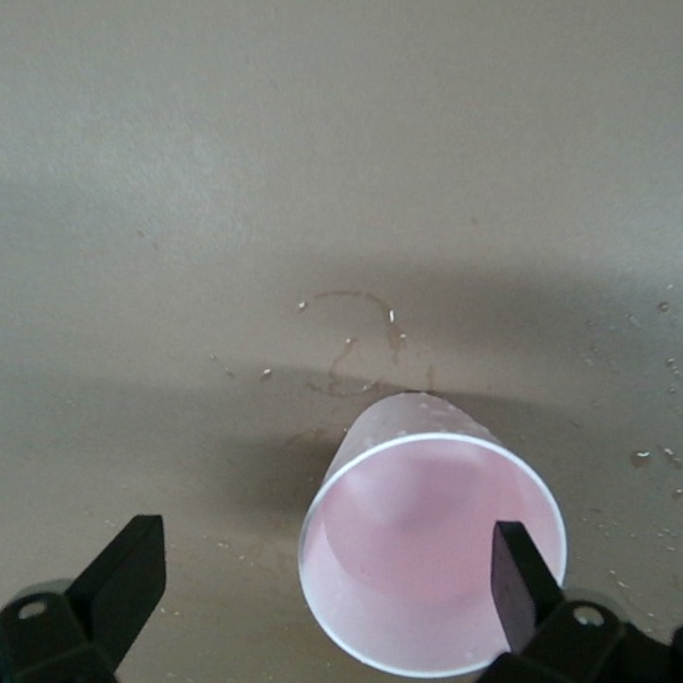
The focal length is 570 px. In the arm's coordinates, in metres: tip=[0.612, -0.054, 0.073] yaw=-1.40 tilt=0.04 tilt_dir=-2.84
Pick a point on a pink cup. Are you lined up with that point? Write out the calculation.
Pink cup: pixel (421, 481)
Going straight down, the gripper lands at: (340, 459)
Offset right in the picture ~ 0.035 m
Offset up in the picture ~ -0.010 m
Picture right, in the arm's axes = (cos(yaw), sin(yaw)) = (cos(-1.40), sin(-1.40)) = (0.170, -0.985)
Picture up, in the arm's axes = (-sin(yaw), cos(yaw)) = (0.985, 0.170)
Move = offset right * picture right + offset up * picture up = 0.035 * (0.170, -0.985) + (-0.010) * (0.985, 0.170) = (-0.004, -0.036) m
New position = tip + move = (0.612, -0.054) + (-0.004, -0.036) = (0.608, -0.090) m
Distance to move = sqrt((-0.004)**2 + (-0.036)**2) = 0.036 m
Lined up (within 0.02 m)? 0.036 >= 0.02, so no
